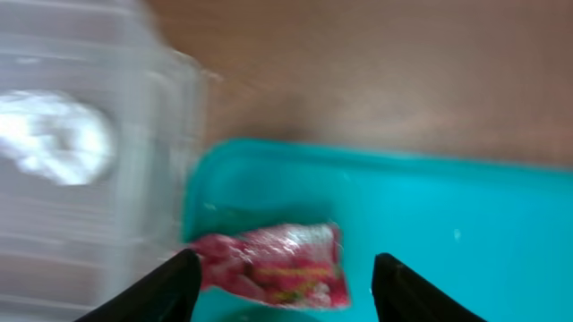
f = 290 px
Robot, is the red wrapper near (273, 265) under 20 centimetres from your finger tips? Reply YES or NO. YES
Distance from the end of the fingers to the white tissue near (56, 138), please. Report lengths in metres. About 0.201 metres
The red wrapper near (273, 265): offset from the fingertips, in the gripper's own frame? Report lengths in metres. Left: 0.010 metres, down: 0.100 metres, forward: 0.098 metres
